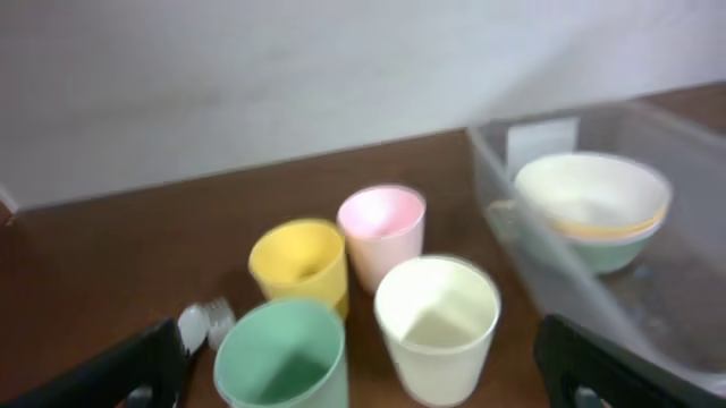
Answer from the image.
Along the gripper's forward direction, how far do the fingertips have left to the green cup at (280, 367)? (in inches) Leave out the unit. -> 4.7
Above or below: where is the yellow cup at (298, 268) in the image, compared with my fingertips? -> above
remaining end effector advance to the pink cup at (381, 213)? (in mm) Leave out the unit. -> 249
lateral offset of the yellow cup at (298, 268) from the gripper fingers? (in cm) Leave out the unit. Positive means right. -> -5.9
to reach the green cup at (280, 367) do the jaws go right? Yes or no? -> no
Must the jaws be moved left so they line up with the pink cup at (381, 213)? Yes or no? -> no
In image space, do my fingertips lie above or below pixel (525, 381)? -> above
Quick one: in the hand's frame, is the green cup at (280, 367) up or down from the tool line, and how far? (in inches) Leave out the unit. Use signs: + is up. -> -6.1
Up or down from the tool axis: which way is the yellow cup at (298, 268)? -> down
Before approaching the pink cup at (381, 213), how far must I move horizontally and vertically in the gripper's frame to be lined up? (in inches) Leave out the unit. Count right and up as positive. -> [0.7, -3.7]
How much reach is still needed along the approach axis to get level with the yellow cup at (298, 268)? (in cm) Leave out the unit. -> 20.6
